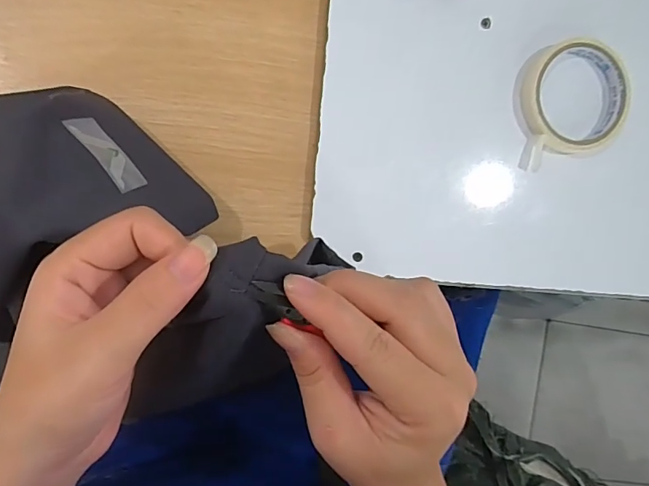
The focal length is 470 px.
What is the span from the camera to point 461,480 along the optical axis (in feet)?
3.117

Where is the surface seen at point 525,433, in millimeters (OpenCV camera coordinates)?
(522, 500, 1293)

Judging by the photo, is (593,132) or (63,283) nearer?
(63,283)

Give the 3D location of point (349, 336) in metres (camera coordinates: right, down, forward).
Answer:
(0.009, 0.037, 0.186)

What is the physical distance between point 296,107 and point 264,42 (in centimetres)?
5.6

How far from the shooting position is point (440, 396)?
0.194 m

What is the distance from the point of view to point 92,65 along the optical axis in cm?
33.7

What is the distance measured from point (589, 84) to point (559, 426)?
1.131 m

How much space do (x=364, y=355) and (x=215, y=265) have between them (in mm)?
68

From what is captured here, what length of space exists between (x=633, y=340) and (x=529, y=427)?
0.373 metres

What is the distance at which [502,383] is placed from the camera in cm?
131.2

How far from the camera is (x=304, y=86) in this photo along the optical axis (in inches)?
14.67

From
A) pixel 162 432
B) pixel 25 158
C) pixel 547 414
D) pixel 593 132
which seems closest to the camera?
pixel 25 158

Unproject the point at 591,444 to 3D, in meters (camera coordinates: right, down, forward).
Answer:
(0.697, 0.531, 1.312)

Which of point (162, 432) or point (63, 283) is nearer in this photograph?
point (63, 283)

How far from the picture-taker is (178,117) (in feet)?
1.150

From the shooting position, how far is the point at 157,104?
34.7 cm

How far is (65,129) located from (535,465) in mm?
1047

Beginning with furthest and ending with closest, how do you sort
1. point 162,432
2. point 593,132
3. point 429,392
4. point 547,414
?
point 547,414 > point 593,132 > point 162,432 > point 429,392

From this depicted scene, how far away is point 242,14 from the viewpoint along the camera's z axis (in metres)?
0.363

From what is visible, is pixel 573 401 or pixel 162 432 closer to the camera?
pixel 162 432

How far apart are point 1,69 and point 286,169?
22.0 cm

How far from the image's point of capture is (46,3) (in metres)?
0.328
